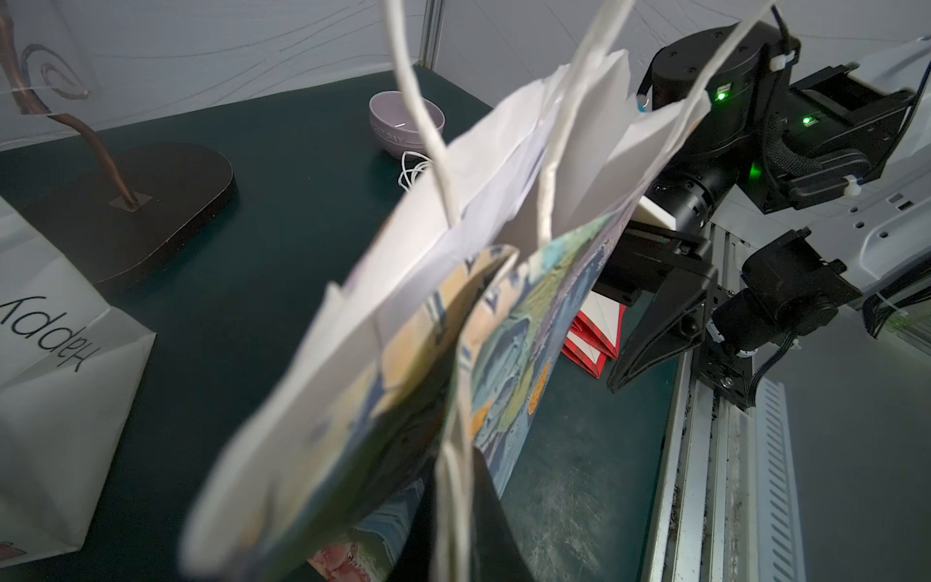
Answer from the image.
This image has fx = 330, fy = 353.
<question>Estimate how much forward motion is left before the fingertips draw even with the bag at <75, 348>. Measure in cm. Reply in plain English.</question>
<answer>Still 10.8 cm.</answer>
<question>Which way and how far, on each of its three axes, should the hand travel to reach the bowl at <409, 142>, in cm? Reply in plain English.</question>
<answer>The move is 7.3 cm to the left, 4.3 cm up and 43.8 cm forward.</answer>
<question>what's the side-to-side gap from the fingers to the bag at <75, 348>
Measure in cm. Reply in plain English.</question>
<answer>I'd say 24.9 cm to the left.</answer>
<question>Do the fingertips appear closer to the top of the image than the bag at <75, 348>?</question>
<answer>No.</answer>
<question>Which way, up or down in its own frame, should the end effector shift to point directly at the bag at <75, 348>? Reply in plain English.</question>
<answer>To aim directly at the bag at <75, 348>, the end effector must shift, in its own frame, down.</answer>
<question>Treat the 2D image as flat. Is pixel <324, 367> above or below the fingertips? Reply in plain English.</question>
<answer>Pixel <324, 367> appears above the fingertips in the 2D image.</answer>
